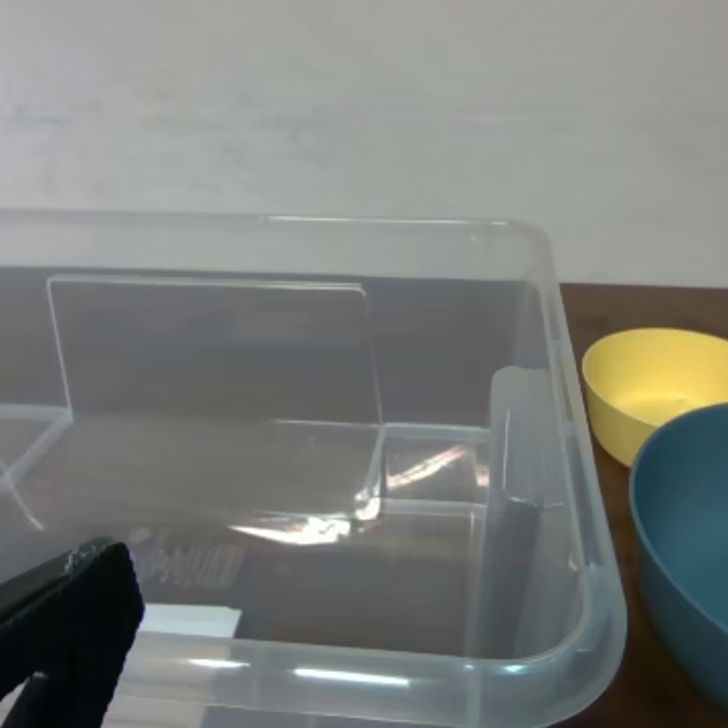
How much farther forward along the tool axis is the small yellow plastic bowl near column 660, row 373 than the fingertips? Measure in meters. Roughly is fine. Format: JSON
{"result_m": 0.34}

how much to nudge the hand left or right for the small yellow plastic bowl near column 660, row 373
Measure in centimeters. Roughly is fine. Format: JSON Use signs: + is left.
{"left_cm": -15}

